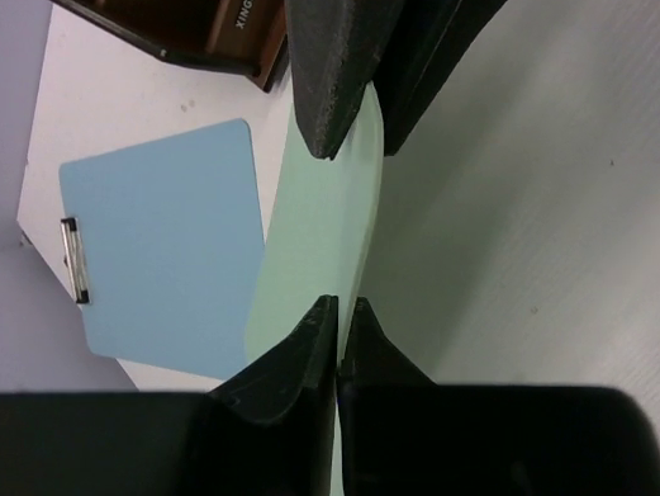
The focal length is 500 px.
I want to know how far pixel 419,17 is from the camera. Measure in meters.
Roughly 0.077 m.
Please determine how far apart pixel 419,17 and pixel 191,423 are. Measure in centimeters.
Roughly 6.8 cm.
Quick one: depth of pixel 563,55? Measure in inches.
Roughly 9.3 in.
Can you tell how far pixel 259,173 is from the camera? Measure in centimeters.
Roughly 37.8 cm.
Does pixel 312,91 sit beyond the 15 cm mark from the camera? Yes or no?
No.
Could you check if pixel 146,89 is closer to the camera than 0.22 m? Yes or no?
No.
